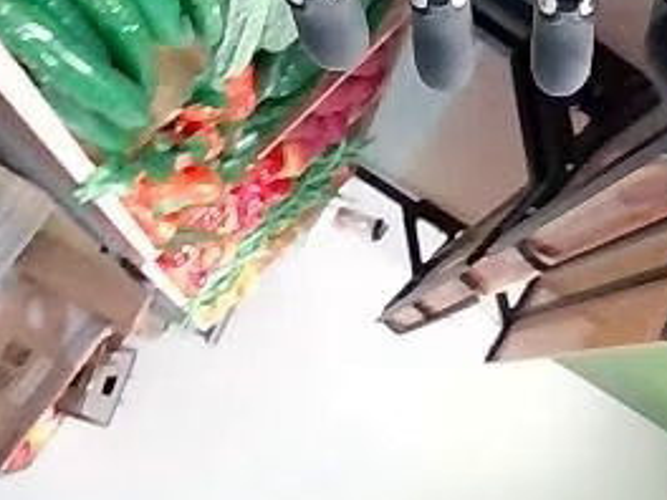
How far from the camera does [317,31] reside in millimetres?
175

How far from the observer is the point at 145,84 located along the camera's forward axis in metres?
0.616

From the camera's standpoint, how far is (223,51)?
631 millimetres

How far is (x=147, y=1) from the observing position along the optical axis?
56.1 cm
